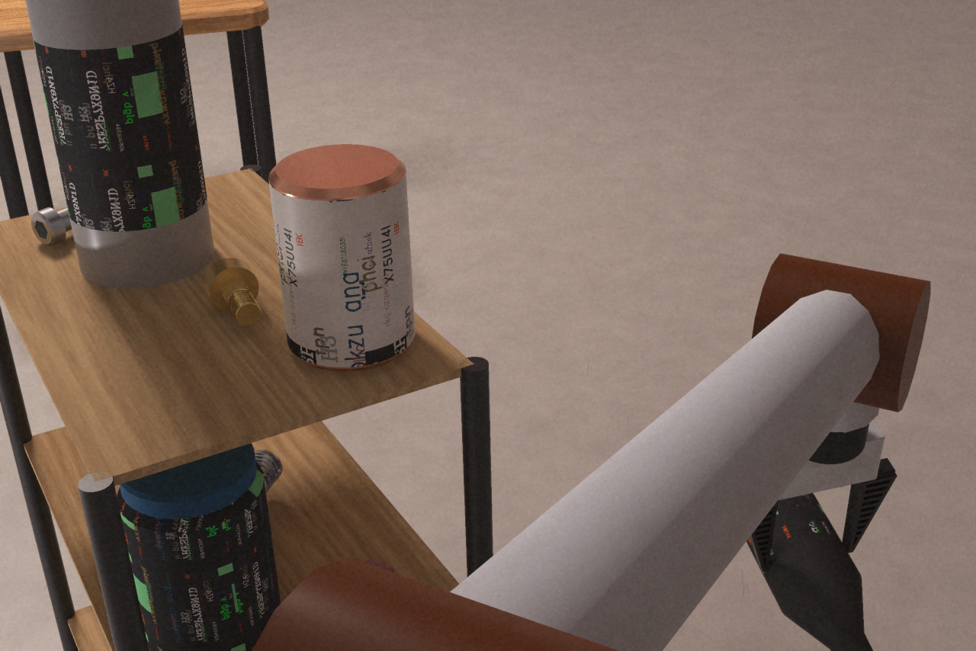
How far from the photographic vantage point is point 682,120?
2.672 m

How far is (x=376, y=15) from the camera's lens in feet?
11.595

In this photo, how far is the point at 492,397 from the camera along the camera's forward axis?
167.9 centimetres

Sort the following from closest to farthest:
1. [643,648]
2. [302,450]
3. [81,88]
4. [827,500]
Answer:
[643,648] < [81,88] < [302,450] < [827,500]

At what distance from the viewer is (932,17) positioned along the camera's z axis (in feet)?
11.138

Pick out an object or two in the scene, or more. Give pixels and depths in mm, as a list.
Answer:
- bolt (234, 290): 716 mm
- can (344, 255): 635 mm

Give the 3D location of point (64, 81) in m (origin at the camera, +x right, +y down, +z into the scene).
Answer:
(-0.249, -0.144, 0.708)

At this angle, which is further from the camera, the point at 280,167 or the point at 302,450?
the point at 302,450

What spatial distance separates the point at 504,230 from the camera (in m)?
2.173

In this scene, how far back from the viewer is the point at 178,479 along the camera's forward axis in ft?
2.223

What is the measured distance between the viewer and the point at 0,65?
315.6 centimetres

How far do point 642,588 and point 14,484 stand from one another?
4.063ft

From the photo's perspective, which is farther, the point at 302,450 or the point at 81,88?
the point at 302,450

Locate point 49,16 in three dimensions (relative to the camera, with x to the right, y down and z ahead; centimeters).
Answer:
(-25.2, -17.8, 69.1)

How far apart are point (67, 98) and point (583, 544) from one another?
1.421 ft

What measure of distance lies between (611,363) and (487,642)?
138.0 centimetres

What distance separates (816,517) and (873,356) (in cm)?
28.8

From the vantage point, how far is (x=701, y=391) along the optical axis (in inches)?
26.11
